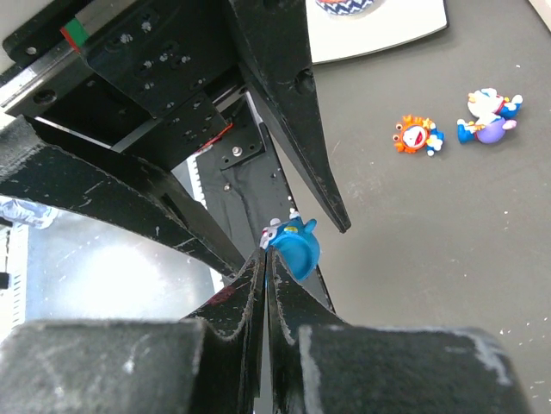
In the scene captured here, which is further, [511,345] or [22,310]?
[22,310]

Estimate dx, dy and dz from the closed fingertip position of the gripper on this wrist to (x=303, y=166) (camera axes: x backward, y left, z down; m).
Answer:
(0.011, -0.015, -0.038)

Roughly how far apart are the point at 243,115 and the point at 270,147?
2.72 inches

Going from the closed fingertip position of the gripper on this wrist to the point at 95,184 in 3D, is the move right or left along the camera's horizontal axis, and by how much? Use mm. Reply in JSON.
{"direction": "left", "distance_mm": 52}

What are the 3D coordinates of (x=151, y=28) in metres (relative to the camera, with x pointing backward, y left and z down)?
(-0.090, 0.033, -0.049)

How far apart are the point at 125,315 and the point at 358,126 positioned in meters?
0.393

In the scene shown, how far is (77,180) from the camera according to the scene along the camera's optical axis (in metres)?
0.099

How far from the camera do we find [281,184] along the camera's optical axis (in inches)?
16.93

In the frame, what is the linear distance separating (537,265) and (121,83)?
357mm

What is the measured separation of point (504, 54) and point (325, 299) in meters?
0.337

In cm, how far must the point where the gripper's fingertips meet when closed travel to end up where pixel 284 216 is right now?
26.3

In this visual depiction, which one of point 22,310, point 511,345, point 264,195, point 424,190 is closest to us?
point 511,345

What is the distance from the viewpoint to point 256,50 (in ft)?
0.324

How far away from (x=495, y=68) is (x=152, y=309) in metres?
0.501

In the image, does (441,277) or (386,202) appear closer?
(441,277)

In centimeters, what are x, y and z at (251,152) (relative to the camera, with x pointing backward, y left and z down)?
(-45.3, 3.2, -7.7)

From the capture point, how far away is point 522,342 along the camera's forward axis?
11.31 inches

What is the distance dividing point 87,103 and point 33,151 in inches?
1.61

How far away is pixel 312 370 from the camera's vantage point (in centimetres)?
3.1

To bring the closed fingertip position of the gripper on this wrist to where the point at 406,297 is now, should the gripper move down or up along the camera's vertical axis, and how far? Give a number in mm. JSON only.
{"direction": "down", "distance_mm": 67}

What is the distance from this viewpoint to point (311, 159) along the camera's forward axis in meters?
0.136

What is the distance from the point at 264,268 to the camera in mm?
120

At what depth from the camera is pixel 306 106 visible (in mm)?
123

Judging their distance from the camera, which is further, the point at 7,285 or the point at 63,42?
the point at 7,285

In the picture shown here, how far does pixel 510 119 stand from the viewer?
0.345 m

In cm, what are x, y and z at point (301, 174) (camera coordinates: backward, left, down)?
(-15.9, -1.2, -1.7)

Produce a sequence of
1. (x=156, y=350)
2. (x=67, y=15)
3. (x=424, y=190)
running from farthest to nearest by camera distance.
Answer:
(x=424, y=190) → (x=67, y=15) → (x=156, y=350)
